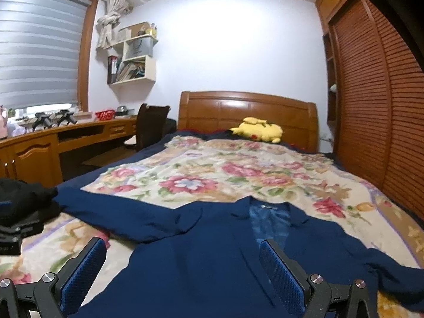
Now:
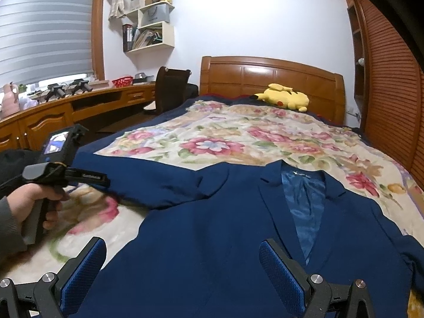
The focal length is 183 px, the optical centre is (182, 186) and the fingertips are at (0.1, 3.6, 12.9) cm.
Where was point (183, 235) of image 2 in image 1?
[165, 263]
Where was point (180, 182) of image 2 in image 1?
[161, 219]
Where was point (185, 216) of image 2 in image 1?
[166, 249]
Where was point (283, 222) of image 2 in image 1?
[249, 250]
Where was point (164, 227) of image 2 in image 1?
[149, 258]
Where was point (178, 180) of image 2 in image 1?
[159, 217]
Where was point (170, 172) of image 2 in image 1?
[151, 211]
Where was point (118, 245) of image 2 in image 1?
[112, 272]
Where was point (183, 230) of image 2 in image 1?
[166, 260]
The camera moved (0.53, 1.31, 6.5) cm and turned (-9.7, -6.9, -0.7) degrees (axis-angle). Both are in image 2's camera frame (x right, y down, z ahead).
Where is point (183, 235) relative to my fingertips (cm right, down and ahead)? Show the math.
Match in image 1: (165, 263)
Lens distortion: small
Corrected for the turn = (165, 263) rotated by (9.7, 6.9, 0.7) degrees = (187, 228)
Disparity in y = 228 - 235 = -7 px, too small to triangulate
Depth by eye ~ 24.1 cm
Right of the camera ~ 0.1 cm
Down from the camera ~ 6.6 cm
Offset = (right, down, depth) - fingertips = (0.1, 6.6, 24.1) - (0.1, 3.6, 12.9) = (0.0, 3.0, 11.2) cm
If I closed now, would that point be between the fingertips? no
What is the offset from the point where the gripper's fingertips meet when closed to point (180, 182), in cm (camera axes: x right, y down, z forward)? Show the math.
Match in image 1: (161, 219)
Lens distortion: small
Corrected for the turn = (161, 219) rotated by (9.7, 6.9, 0.7) degrees = (183, 187)
Disparity in y = 187 - 182 = 5 px, too small to triangulate
Depth by eye ~ 33.9 cm
Right of the camera = (x - centre x) * depth / focal length = (180 - 182) * 33.9 / 183 = -0.4 cm
Down from the camera = (y - centre y) * depth / focal length = (182 - 186) * 33.9 / 183 = -0.7 cm
Offset = (right, down, depth) - fingertips = (-0.4, -0.7, 33.9) - (0.1, 3.6, 12.9) = (-0.5, -4.3, 21.0) cm
If I closed now, would that point be between the fingertips? no
